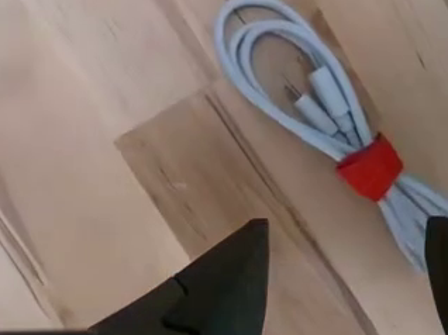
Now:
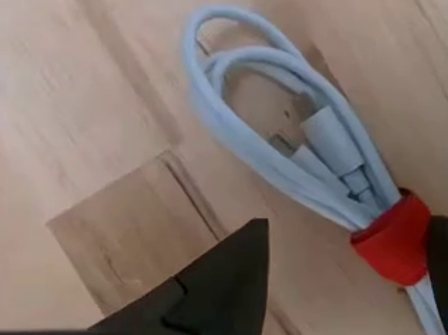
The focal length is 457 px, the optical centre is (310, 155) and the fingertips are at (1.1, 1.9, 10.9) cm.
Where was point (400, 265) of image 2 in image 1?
[373, 186]
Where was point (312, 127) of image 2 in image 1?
[313, 80]
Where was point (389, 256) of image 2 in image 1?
[365, 180]
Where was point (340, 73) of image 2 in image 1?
[336, 29]
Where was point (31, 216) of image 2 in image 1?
[101, 135]
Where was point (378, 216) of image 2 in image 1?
[356, 151]
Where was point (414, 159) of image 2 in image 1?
[393, 95]
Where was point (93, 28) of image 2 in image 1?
out of view
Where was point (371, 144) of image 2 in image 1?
[355, 97]
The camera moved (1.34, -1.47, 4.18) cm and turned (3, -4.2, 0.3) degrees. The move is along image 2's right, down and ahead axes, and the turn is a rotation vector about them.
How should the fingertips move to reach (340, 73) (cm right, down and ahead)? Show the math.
Match in image 1: (336, 29)
Lens distortion: small
With the camera's turn undone = (336, 29) rotated by (-3, 4.2, -0.3) degrees = (369, 53)
Disparity in x = 369 - 340 = 29 px
Pixels from centre = 369 - 310 = 59 px
Depth = (focal length × move right - pixels from centre × move ahead) / disparity = (457 × 1.34 - 59 × 4.18) / 29 = (612.38 - 246.62) / 29 = 365.76 / 29 = 12.6 cm
Right of the camera = (x - centre x) × depth / focal length = (340 - 310) × 12.6 / 457 = 0.8 cm
Down from the camera = (y - centre y) × depth / focal length = (73 - 155) × 12.6 / 457 = -2.3 cm
From the fingertips = (right, down, depth) - fingertips = (0.8, -2.3, 12.6) - (1.1, 1.9, 10.9) = (-0.3, -4.2, 1.7) cm
Between the fingers? no
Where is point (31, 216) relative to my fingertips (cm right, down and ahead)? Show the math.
Match in image 1: (101, 135)
Lens distortion: small
With the camera's turn undone = (101, 135) rotated by (-3, 4.2, -0.3) degrees = (140, 160)
Disparity in x = 140 - 31 = 109 px
Pixels from centre = 140 - 310 = -170 px
Depth = (focal length × move right - pixels from centre × move ahead) / disparity = (457 × 1.34 - (-170) × 4.18) / 109 = (612.38 - (-710.6)) / 109 = 1322.98 / 109 = 12.1 cm
Right of the camera = (x - centre x) × depth / focal length = (31 - 310) × 12.1 / 457 = -7.4 cm
Down from the camera = (y - centre y) × depth / focal length = (216 - 155) × 12.1 / 457 = 1.6 cm
From the fingertips = (right, down, depth) - fingertips = (-7.4, 1.6, 12.1) - (1.1, 1.9, 10.9) = (-8.5, -0.3, 1.2) cm
Between the fingers? no
